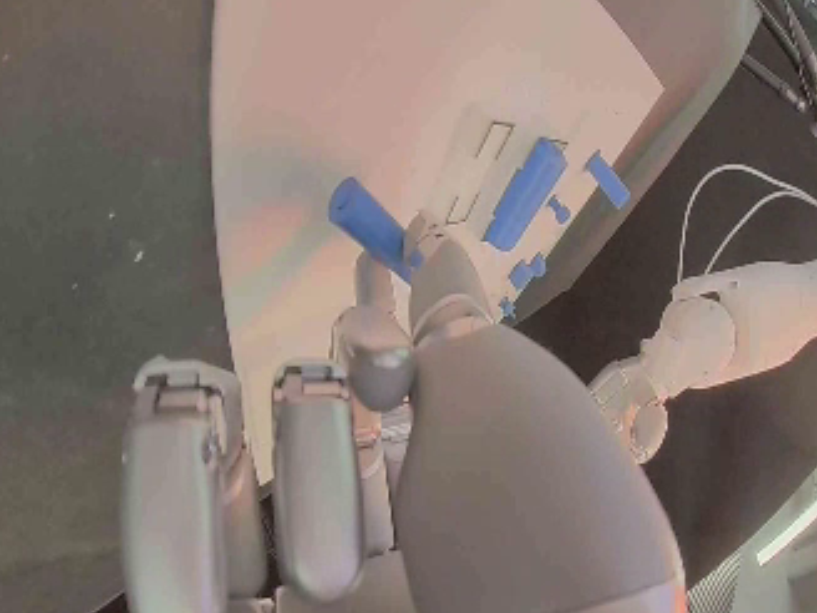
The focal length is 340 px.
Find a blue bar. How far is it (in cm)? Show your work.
Pixel: (541, 170)
Endpoints: (494, 243), (557, 145)
Apparent span = √((557 − 494)² + (243 − 145)²) = 117 px
Actual span ≈ 6.2 cm
Depth = focal length × actual span ÷ apparent span = 340 × 6.2 ÷ 117 = 18.0 cm
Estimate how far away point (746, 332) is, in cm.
30.0
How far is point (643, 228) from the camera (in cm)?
68.5
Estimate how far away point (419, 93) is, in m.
0.118
